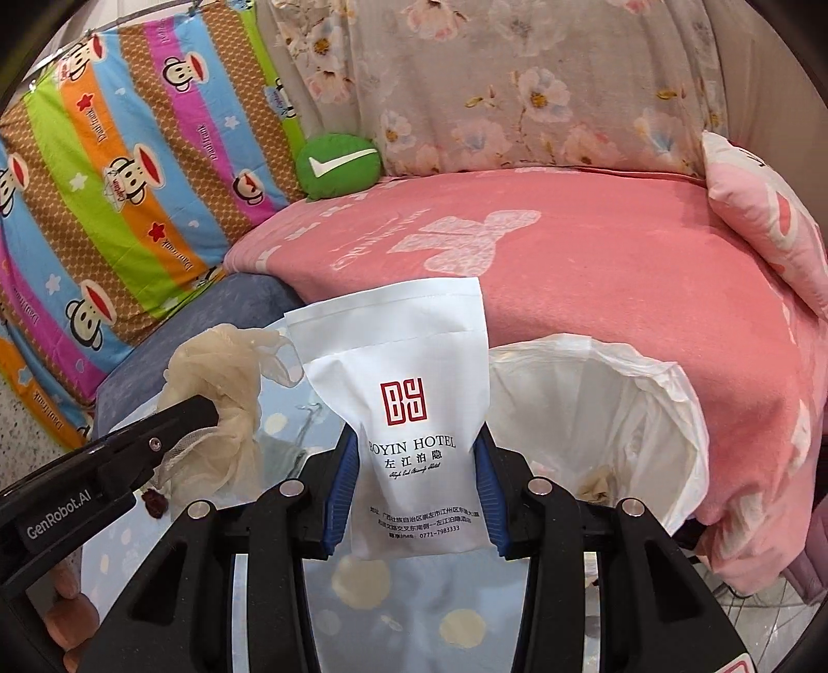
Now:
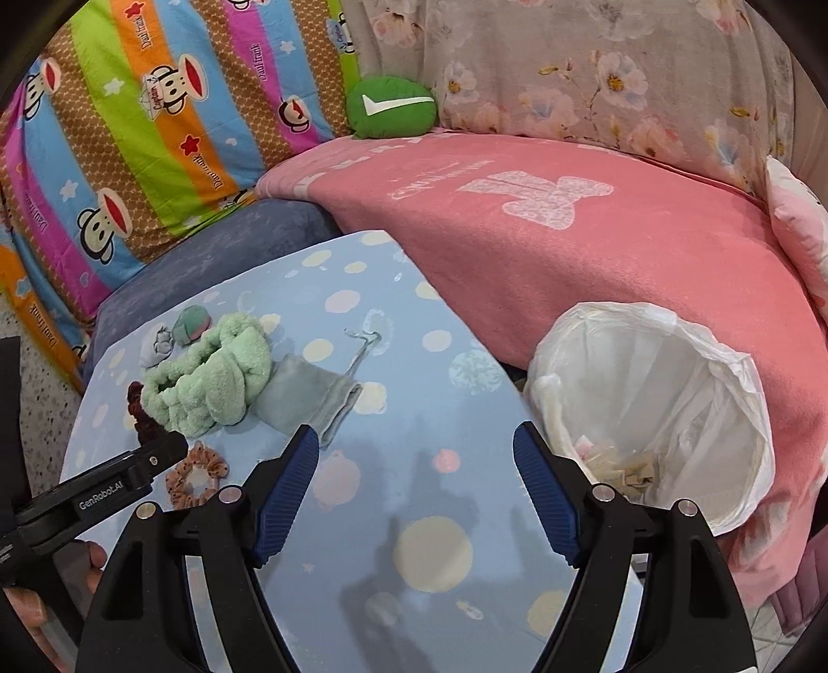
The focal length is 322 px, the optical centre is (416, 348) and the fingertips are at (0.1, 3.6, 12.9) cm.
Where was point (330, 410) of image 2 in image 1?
[282, 474]
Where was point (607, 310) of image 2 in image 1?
[517, 350]
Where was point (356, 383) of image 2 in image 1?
[302, 449]
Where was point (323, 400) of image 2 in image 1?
[277, 466]
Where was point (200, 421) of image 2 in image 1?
[193, 486]
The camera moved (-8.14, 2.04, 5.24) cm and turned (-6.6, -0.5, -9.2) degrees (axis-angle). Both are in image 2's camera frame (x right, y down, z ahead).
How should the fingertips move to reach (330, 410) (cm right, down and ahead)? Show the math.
Match in image 1: (282, 474)
Lens distortion: too large to triangulate
Depth by eye ≈ 25.9 cm
Right of the camera ≈ -7.1 cm
Down from the camera ≈ 5.2 cm
Offset = (right, down, depth) − fingertips = (-7.1, 5.2, 25.9) − (0.1, 3.6, 12.9) = (-7.2, 1.6, 13.0) cm
Is that point where the fingertips would close? no
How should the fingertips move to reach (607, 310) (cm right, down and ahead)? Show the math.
Match in image 1: (517, 350)
Lens distortion: too large to triangulate
Depth by eye ≈ 28.8 cm
Right of the camera ≈ 19.7 cm
Down from the camera ≈ -3.9 cm
Offset = (right, down, depth) − fingertips = (19.7, -3.9, 28.8) − (0.1, 3.6, 12.9) = (19.6, -7.5, 15.9) cm
Is that point where the fingertips would close? no
